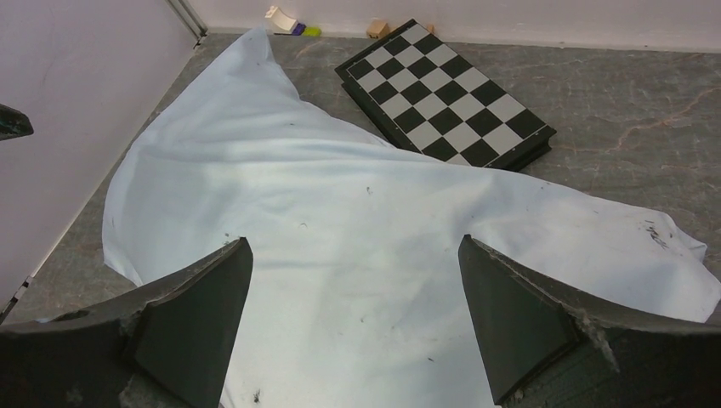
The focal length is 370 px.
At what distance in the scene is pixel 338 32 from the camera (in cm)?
72.2

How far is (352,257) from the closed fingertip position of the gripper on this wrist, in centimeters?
14.1

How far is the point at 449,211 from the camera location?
30.4cm

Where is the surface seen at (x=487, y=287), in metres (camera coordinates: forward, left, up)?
(0.117, -0.041, -0.026)

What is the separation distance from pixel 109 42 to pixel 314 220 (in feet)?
2.35

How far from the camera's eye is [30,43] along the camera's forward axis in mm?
628

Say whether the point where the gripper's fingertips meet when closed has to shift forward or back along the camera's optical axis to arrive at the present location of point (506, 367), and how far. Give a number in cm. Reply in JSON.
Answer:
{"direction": "back", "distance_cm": 4.7}

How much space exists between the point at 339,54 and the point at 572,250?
54.6 centimetres

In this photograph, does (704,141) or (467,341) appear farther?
(704,141)

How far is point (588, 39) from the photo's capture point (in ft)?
1.79

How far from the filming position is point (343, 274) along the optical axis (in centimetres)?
28.3

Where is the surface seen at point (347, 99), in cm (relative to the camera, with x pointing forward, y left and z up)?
(62.2, 1.9, 17.8)

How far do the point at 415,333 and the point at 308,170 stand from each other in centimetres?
16.6

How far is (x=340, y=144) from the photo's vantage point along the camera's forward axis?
355mm

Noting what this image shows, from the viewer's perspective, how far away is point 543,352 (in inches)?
3.24

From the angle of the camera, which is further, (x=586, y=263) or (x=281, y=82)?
(x=281, y=82)

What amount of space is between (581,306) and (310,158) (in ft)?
0.95

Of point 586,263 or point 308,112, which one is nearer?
point 586,263

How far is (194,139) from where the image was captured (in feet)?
1.27

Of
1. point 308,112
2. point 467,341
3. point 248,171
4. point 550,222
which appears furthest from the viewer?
point 308,112

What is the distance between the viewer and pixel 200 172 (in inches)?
14.08

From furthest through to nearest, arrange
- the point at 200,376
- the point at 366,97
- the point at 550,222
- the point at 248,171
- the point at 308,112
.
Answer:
the point at 366,97
the point at 308,112
the point at 248,171
the point at 550,222
the point at 200,376

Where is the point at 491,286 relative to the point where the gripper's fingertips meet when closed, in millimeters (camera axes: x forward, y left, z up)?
(-35, -43, -8)

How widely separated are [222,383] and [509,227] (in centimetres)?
24.7

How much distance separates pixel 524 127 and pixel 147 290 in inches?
18.43

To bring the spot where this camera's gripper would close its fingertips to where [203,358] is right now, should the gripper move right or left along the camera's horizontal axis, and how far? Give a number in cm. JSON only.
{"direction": "left", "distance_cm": 4.2}

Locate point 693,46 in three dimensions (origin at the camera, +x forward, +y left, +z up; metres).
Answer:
(0.491, -0.450, 0.214)
